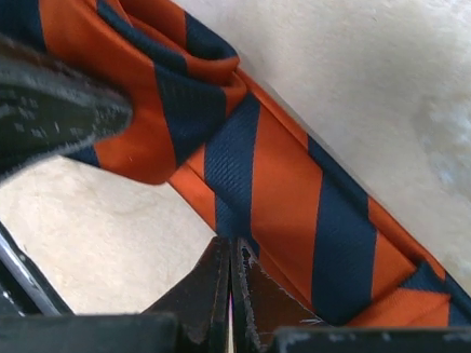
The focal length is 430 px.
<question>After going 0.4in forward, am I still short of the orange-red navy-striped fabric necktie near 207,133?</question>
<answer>yes</answer>
